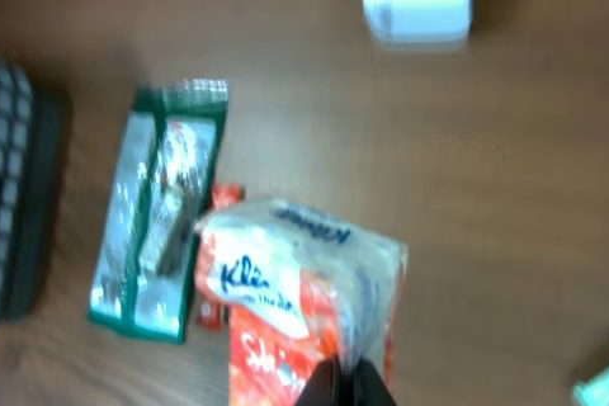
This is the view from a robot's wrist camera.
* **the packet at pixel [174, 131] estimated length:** 29.7cm
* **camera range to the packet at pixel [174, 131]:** 46.1cm
